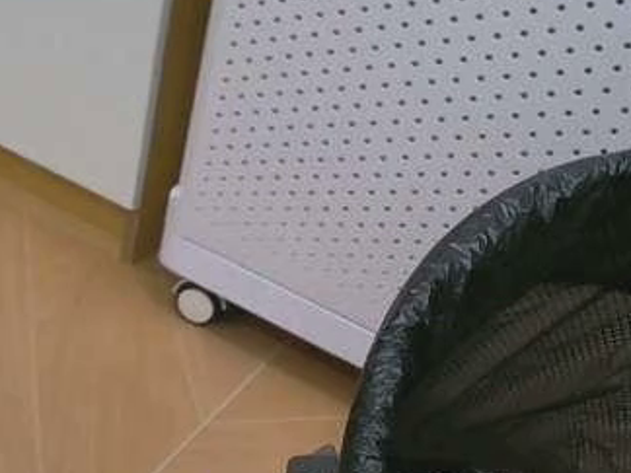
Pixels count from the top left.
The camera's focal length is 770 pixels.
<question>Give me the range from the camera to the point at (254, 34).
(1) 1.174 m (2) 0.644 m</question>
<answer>2</answer>
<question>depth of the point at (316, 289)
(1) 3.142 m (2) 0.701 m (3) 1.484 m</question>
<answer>2</answer>
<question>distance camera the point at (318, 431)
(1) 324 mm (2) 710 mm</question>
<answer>2</answer>
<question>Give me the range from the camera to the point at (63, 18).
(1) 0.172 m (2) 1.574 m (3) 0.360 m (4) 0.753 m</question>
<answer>4</answer>
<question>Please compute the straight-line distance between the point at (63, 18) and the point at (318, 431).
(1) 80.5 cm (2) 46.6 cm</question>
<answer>2</answer>
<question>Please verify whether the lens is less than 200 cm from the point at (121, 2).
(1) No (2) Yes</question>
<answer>2</answer>
